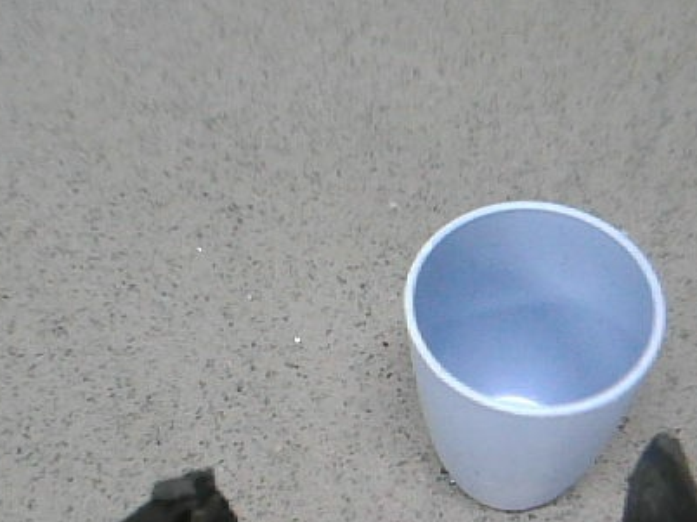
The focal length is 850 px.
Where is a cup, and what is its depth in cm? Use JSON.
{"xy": [533, 302], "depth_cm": 31.4}
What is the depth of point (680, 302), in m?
0.386
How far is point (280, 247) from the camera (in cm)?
40.4
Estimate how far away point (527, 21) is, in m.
0.498
